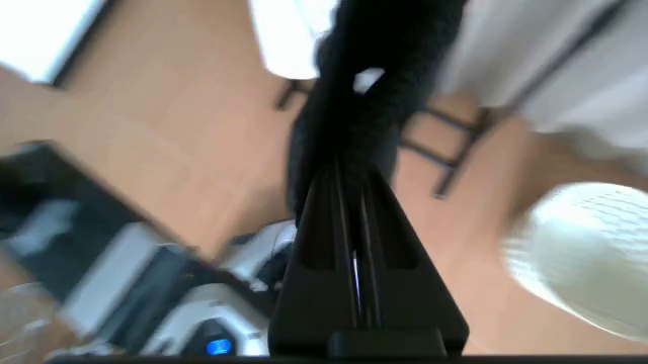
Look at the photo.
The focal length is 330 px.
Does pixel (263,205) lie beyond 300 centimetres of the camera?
no
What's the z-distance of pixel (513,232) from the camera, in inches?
I'd say 42.5 inches.
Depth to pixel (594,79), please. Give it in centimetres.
Around 87.8 centimetres.
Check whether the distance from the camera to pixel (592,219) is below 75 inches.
yes
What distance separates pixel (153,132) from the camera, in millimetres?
1518 millimetres, roughly.
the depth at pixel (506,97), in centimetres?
118.6 centimetres, roughly.
